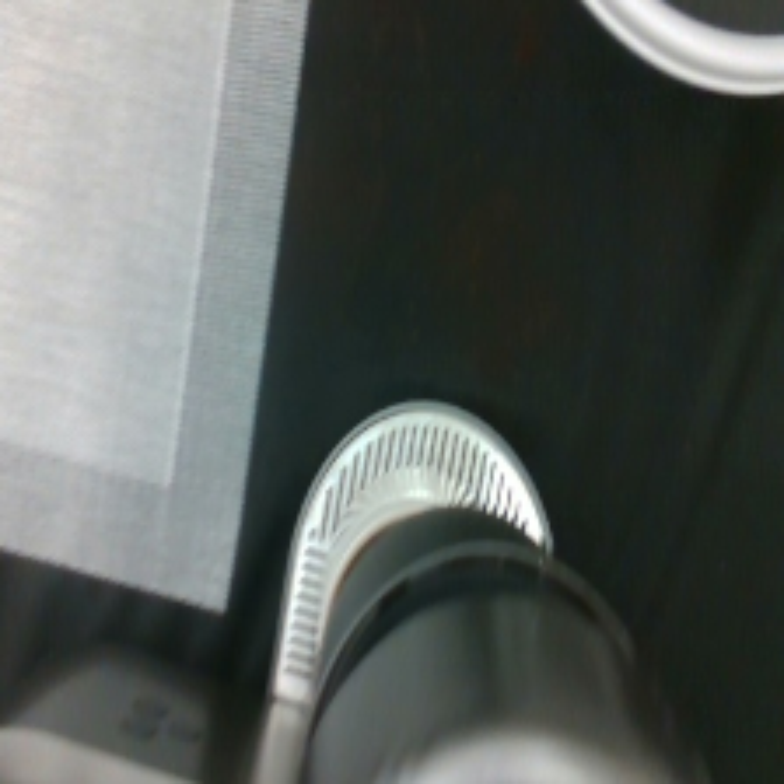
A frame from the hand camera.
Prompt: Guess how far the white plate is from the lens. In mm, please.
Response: 478 mm

